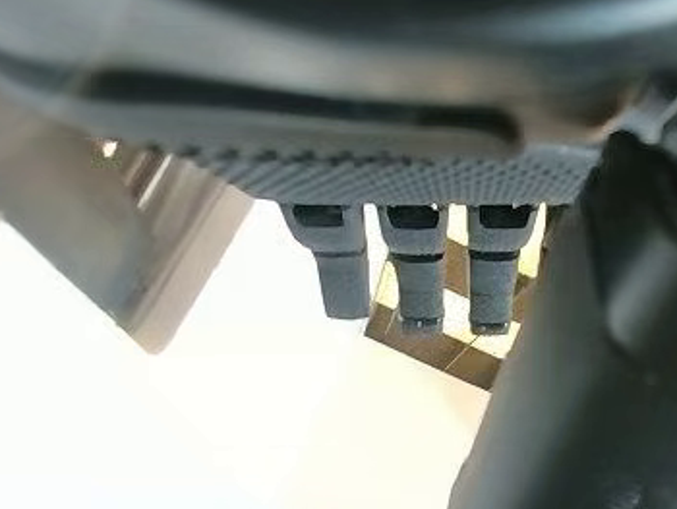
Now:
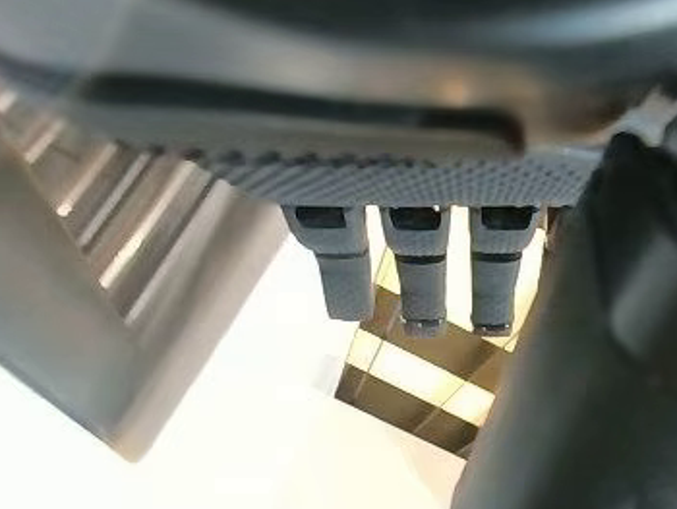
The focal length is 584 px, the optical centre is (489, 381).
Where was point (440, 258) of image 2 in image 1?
on the gripper
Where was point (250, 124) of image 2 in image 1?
on the gripper
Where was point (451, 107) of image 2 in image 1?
on the gripper
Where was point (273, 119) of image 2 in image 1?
on the gripper
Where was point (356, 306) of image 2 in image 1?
on the gripper
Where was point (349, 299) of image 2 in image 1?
on the gripper
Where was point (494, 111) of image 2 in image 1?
on the gripper
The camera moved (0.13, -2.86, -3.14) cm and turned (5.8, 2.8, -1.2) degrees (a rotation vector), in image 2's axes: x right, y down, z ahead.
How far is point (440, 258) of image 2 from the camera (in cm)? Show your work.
In image 1: it moves with the camera, so can't triangulate
Depth by eye ≈ 15.5 cm
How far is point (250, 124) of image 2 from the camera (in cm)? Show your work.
In image 1: it moves with the camera, so can't triangulate
Depth by eye ≈ 6.3 cm
